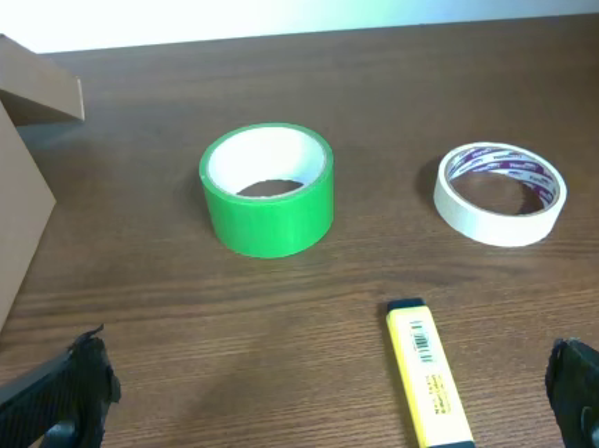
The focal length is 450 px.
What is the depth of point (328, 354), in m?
0.252
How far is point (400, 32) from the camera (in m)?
0.594
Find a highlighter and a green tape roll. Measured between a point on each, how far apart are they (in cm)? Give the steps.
Highlighter: at (428, 380), depth: about 22.6 cm
Green tape roll: at (269, 227), depth: about 28.5 cm
Gap across the image: about 11.5 cm
Depth gap = 28.5 - 22.6 = 5.9 cm
Total distance = sqrt(gap across the image^2 + depth gap^2) = sqrt(11.5^2 + 5.9^2) = 12.9 cm
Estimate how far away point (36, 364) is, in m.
0.247
